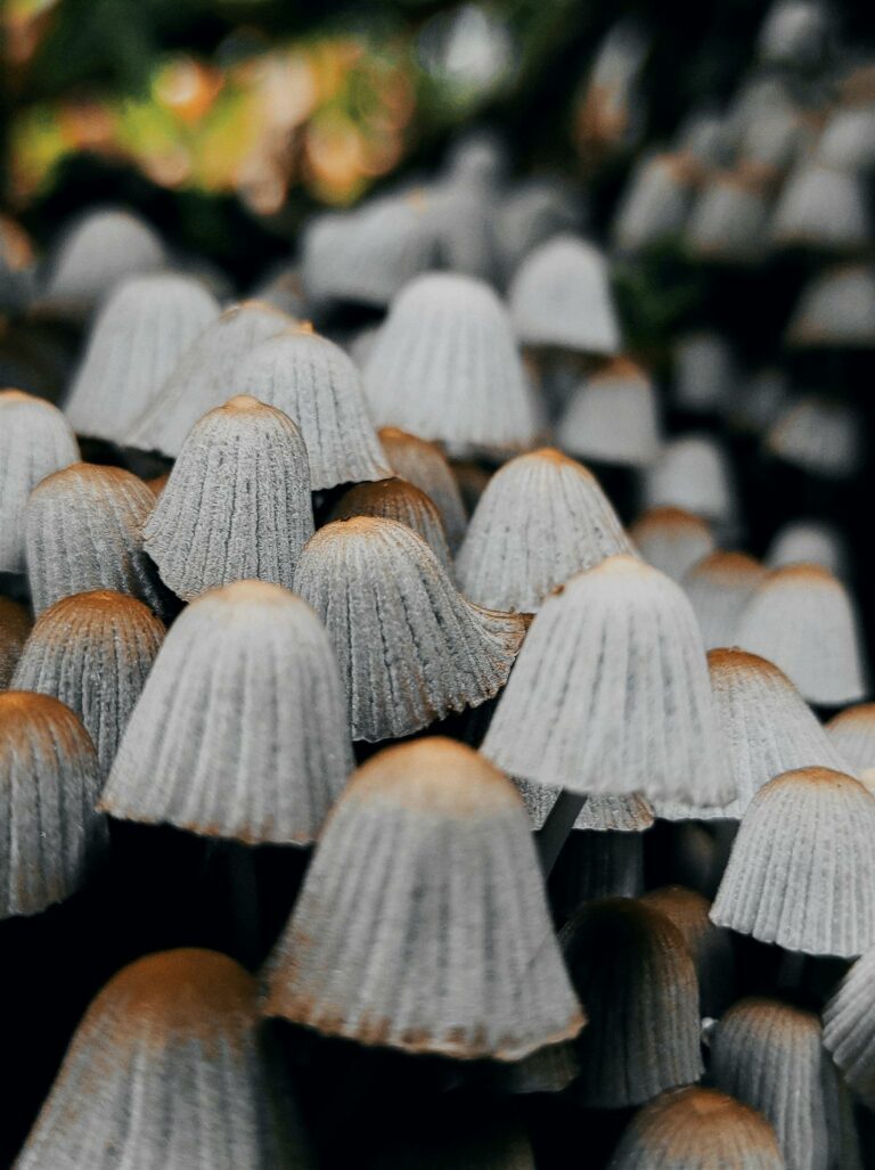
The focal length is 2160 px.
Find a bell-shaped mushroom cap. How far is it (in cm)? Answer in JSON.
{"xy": [427, 915], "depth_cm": 9.6}
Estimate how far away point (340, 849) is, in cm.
9.7
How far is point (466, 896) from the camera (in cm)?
9.6
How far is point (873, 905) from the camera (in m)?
0.116
